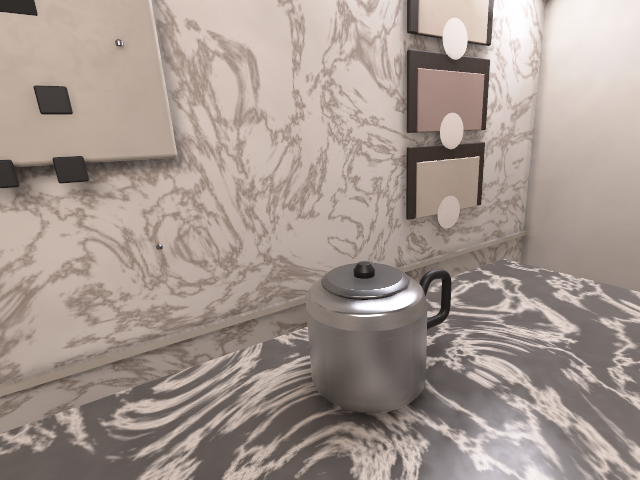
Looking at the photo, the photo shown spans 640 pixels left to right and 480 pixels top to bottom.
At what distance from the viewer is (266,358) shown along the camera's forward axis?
82.2 centimetres

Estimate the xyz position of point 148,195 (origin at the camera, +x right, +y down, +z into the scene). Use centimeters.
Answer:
(-44.1, -11.4, 84.4)

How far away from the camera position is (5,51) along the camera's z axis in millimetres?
628

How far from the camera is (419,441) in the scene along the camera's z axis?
56.3 cm

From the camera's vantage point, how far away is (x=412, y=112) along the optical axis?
1.203 metres

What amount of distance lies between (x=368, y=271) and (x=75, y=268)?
0.703 metres

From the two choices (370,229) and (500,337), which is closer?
(500,337)

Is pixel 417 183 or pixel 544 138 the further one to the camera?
pixel 544 138

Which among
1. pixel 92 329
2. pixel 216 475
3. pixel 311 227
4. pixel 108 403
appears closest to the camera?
pixel 216 475

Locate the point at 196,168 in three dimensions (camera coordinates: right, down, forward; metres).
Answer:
(-0.335, -0.194, 0.890)

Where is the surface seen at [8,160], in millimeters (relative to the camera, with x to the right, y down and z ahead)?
(-623, -159, 656)

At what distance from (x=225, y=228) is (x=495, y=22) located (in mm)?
1389

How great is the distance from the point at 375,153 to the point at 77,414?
43.03 inches

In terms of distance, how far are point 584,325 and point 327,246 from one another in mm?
762

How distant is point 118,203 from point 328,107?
0.669m

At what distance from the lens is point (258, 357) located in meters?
0.829

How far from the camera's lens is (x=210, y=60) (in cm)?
85.7

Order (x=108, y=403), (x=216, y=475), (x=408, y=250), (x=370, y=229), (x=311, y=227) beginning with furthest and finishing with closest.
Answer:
(x=408, y=250)
(x=370, y=229)
(x=311, y=227)
(x=108, y=403)
(x=216, y=475)

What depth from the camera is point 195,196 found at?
0.902 meters

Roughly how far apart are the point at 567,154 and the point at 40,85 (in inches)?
76.15

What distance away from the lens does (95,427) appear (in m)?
0.639

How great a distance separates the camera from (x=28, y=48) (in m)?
0.643
